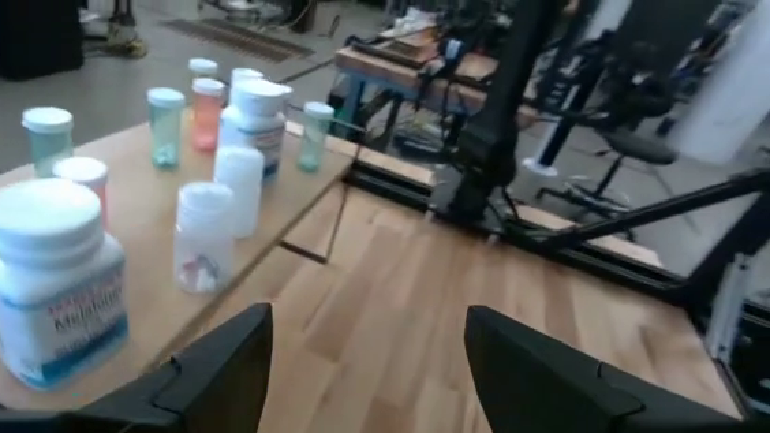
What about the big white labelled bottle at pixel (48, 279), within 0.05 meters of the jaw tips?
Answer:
No
